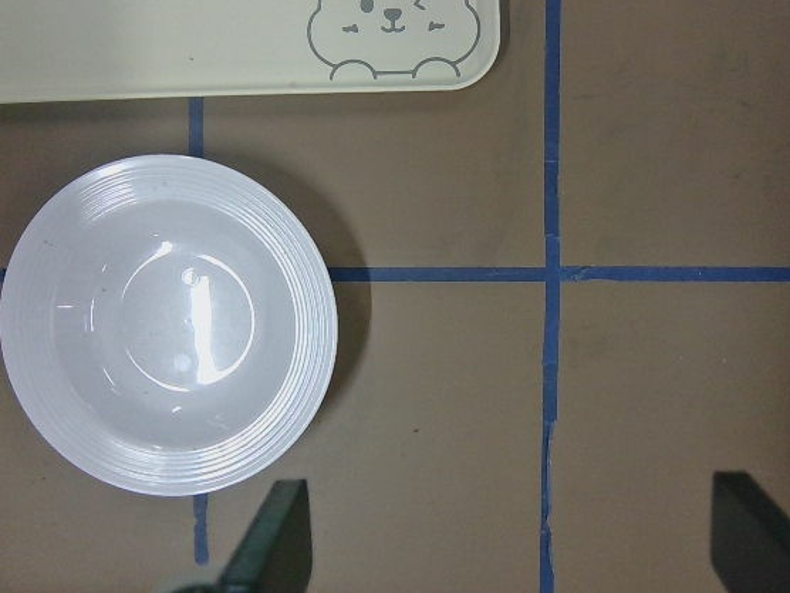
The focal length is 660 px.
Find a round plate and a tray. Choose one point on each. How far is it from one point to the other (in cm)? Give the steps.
Round plate: at (168, 319), depth: about 44.9 cm
Tray: at (162, 2), depth: about 44.1 cm
Offset across the image: about 21.4 cm
Depth offset = 44.9 - 44.1 = 0.8 cm
Straight-line distance = sqrt(offset across the image^2 + depth offset^2) = sqrt(21.4^2 + 0.8^2) = 21.4 cm
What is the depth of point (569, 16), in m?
0.438
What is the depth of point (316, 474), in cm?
46.0
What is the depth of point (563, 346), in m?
0.452
